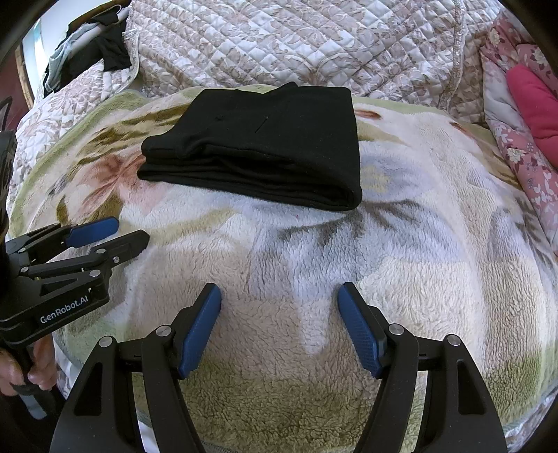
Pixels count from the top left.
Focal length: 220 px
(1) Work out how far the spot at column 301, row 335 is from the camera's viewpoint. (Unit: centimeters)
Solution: 10.0
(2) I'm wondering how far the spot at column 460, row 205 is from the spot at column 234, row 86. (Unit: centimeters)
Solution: 46.3
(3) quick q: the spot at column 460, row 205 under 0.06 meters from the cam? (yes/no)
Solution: No.
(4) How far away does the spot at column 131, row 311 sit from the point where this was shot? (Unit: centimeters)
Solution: 10.9
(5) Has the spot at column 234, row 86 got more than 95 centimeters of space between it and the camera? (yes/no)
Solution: No.
